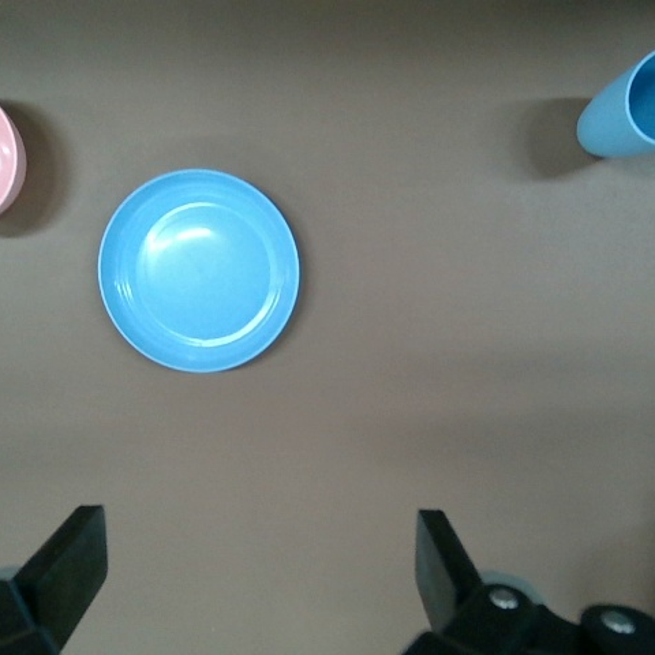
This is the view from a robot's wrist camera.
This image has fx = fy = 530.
In its own camera frame, must the tool tip rise or drop to point straight at the blue plate @ (198, 269)?
Up.

Please say if the blue plate @ (198, 269) is on the left or right of the tool.
Left.

How far forward must the end effector still travel before its fingertips draw even with the blue plate @ (198, 269)?
~38.8 centimeters.

